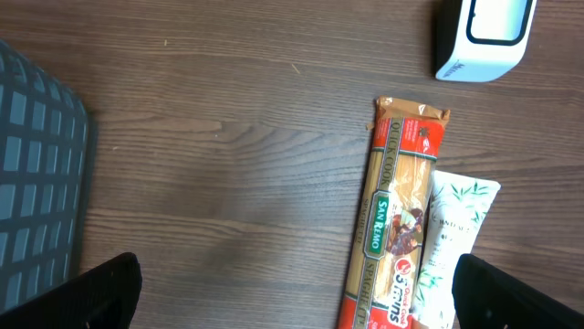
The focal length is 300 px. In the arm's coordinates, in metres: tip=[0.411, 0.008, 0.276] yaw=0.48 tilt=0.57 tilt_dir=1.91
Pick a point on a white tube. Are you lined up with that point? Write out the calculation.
White tube: pixel (463, 195)
Going straight down, the gripper lands at: (272, 215)
Error right in the image ≈ 0.231 m
Error up in the image ≈ 0.028 m
Image right, in the arm's axes = (cos(yaw), sin(yaw)) = (cos(0.48), sin(0.48)) = (0.887, 0.462)
Image up, in the arm's axes = (-sin(yaw), cos(yaw)) = (-0.462, 0.887)
Move = error right × image right + error up × image up = 0.231 × (0.887, 0.462) + 0.028 × (-0.462, 0.887) = (0.192, 0.132) m
Goal = tip + move = (0.411, 0.008) + (0.192, 0.132) = (0.603, 0.140) m
Distance to move = √(0.192² + 0.132²) = 0.233 m
Lined up (within 0.02 m)? 0.233 ≥ 0.02, so no
